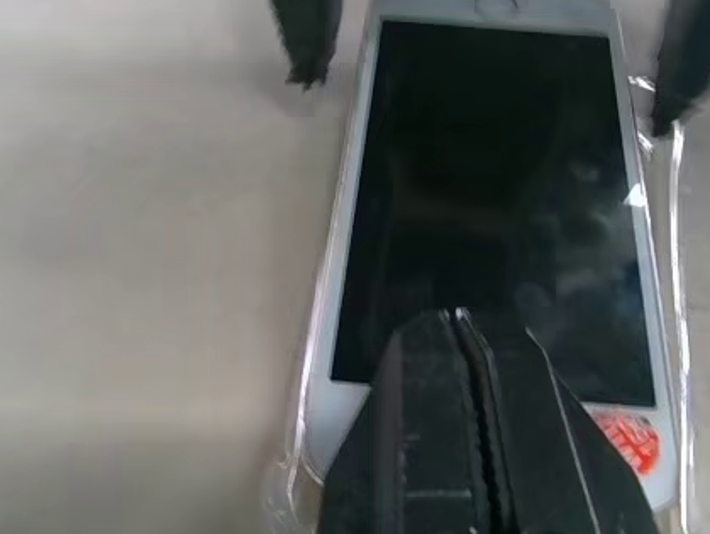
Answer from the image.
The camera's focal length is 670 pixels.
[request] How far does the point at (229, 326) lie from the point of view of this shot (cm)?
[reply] 11.0 cm
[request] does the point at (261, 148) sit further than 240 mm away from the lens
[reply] no
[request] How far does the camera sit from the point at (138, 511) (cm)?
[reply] 9.0 cm
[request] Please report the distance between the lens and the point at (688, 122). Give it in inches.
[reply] 5.6 in
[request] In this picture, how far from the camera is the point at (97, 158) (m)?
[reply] 0.136 m
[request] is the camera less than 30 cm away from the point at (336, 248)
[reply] yes
